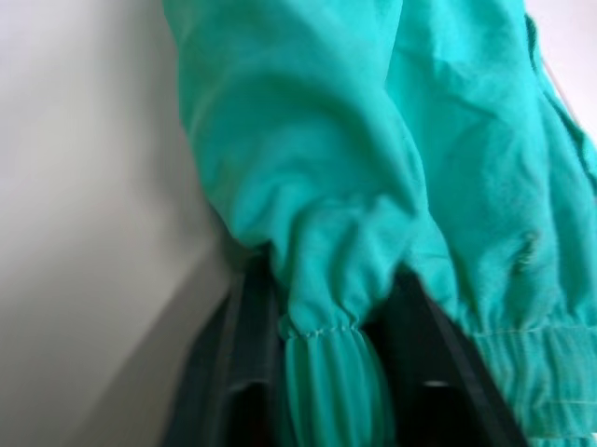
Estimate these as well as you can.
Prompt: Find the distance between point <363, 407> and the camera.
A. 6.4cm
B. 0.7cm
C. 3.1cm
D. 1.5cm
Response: A. 6.4cm

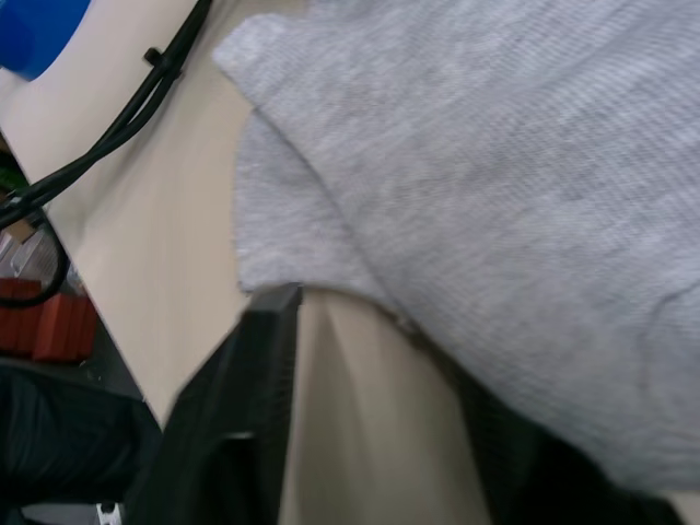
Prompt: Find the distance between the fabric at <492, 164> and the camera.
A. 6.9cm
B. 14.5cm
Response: A. 6.9cm

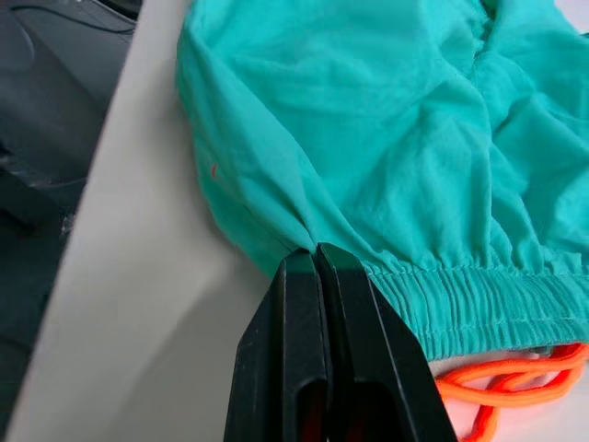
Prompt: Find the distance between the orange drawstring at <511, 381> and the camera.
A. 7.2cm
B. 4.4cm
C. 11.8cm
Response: C. 11.8cm

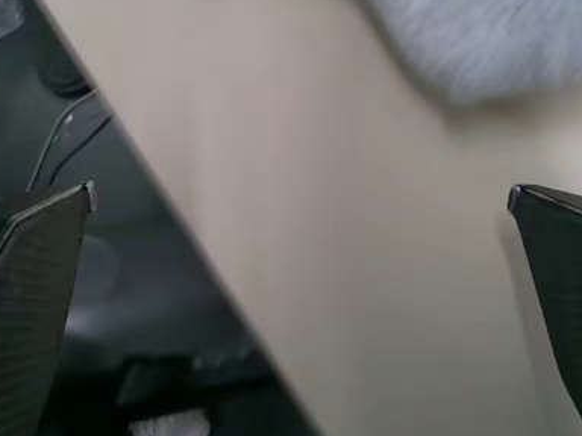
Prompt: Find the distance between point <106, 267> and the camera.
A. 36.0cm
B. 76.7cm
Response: A. 36.0cm

